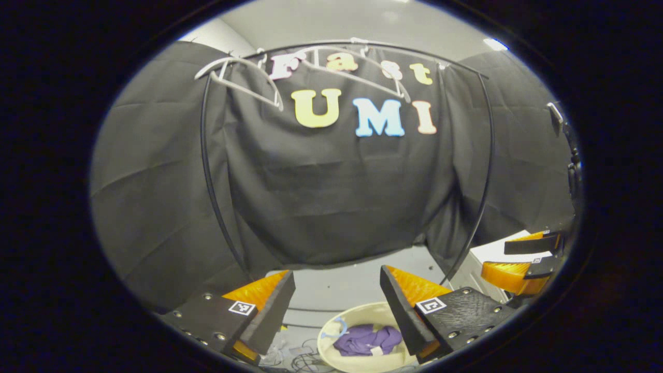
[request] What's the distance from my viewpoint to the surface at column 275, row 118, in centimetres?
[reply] The surface at column 275, row 118 sits about 91.2 cm away.
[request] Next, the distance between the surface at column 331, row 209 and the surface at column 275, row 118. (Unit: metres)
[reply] approx 0.756 m
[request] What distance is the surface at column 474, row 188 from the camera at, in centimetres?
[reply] 94.5 cm from the camera.
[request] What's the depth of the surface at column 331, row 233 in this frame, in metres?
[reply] 1.158 m, roughly.
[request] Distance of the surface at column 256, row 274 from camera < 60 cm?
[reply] no
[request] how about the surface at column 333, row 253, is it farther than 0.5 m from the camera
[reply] yes
